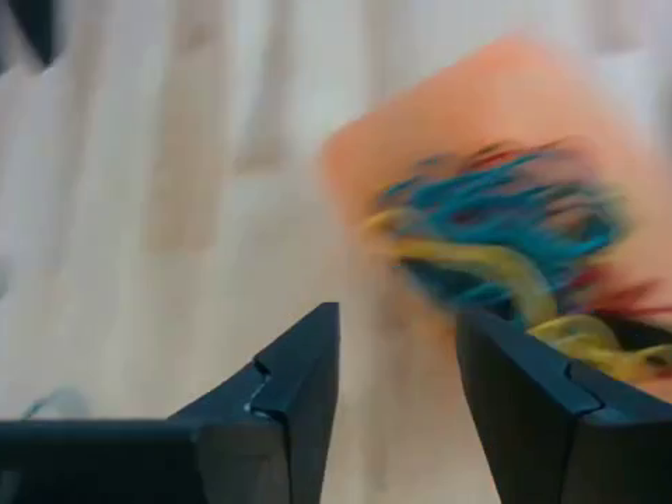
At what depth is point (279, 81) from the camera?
0.298 metres

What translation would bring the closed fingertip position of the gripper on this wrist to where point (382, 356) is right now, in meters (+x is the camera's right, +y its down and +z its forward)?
(0.007, 0.037, 0.132)

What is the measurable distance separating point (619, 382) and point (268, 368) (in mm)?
54

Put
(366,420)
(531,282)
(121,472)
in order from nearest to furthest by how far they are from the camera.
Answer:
(121,472) < (531,282) < (366,420)

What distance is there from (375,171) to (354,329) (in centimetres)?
9.4

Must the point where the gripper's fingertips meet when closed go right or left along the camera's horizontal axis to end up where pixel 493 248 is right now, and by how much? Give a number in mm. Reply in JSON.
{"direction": "right", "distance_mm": 56}

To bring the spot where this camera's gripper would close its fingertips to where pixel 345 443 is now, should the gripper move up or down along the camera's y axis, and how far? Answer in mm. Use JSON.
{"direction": "down", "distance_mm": 78}

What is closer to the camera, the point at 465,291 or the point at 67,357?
the point at 465,291

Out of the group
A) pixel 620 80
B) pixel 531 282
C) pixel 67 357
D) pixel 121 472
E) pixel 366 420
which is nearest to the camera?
pixel 121 472

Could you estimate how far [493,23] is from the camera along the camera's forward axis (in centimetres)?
29.9

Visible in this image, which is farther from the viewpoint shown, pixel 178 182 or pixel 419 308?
pixel 178 182

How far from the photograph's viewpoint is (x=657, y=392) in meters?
0.188

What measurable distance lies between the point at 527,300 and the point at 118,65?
0.296 m

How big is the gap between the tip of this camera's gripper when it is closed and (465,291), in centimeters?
10.6

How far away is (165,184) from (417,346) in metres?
0.177

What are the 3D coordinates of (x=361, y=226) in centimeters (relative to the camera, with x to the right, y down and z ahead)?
(1.5, -1.4, 25.2)

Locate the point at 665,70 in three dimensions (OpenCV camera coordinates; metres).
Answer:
(0.213, -0.117, 0.278)

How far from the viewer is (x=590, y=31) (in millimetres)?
292

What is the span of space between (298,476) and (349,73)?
10.80 inches

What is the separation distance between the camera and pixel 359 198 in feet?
0.876

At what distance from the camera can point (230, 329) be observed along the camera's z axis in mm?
251

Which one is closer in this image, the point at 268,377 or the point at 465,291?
the point at 268,377

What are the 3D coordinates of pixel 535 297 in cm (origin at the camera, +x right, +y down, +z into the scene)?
(9.0, 2.0, 19.9)

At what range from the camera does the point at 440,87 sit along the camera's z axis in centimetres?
28.7

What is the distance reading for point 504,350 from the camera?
0.079 m

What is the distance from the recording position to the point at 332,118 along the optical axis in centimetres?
28.6

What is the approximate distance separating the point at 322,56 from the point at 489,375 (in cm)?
26.7
